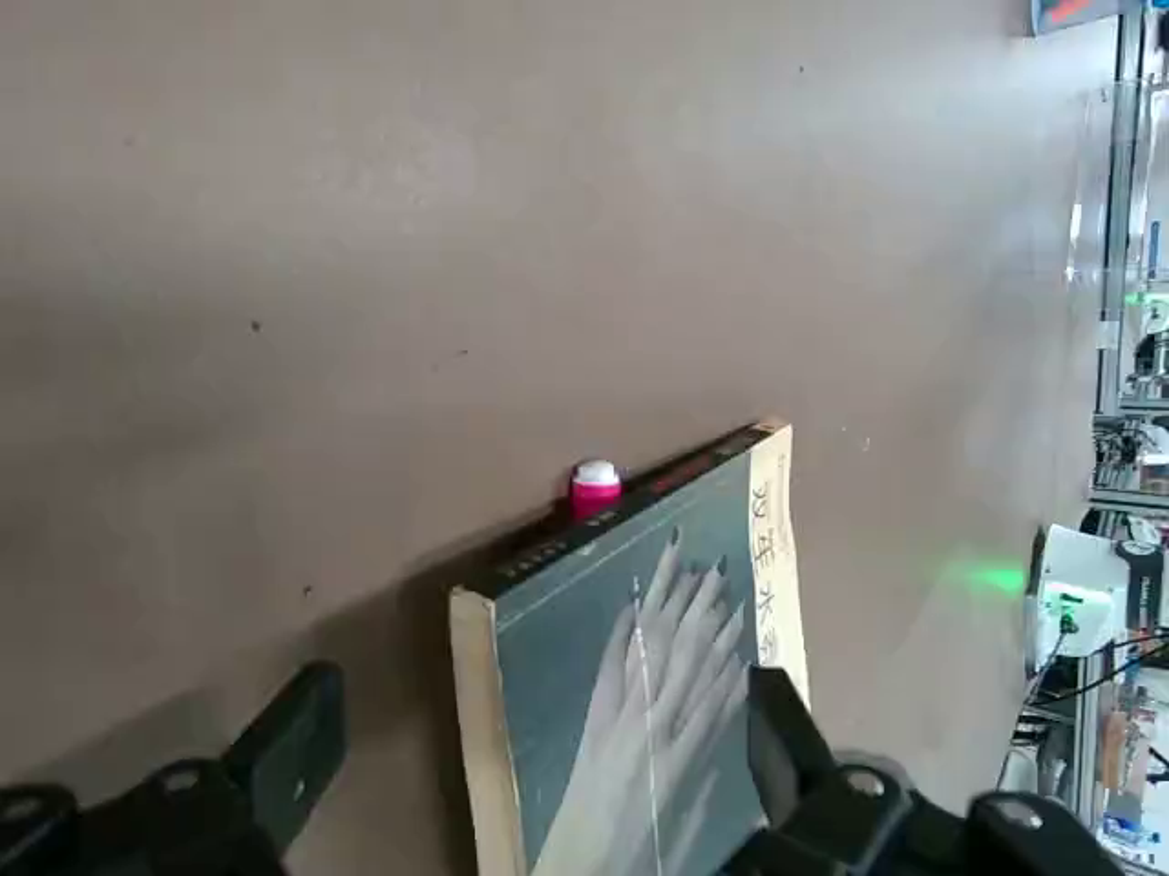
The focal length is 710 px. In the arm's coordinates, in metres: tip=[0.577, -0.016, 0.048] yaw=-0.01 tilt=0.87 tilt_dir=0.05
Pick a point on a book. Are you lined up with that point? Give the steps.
Book: at (607, 646)
Going straight down, the gripper lands at: (510, 663)
Gap right in the picture ≈ 0.043 m
Gap up in the picture ≈ -0.010 m, ignoring height (the point only appears above the landing spot because of the viewpoint)
Picture right, in the arm's axes = (cos(yaw), sin(yaw)) = (cos(-0.01), sin(-0.01)) = (1.000, -0.010)
Picture up, in the arm's axes = (-sin(yaw), cos(yaw)) = (0.010, 1.000)
Move = gap right * picture right + gap up * picture up = 0.043 * (1.000, -0.010) + (-0.010) * (0.010, 1.000) = (0.043, -0.010) m
New position = tip + move = (0.577, -0.016) + (0.043, -0.010) = (0.620, -0.026) m
Length of the move = sqrt(0.043^2 + (-0.010)^2) = 0.044 m
Lined up (within 0.02 m)? 0.044 >= 0.02, so no
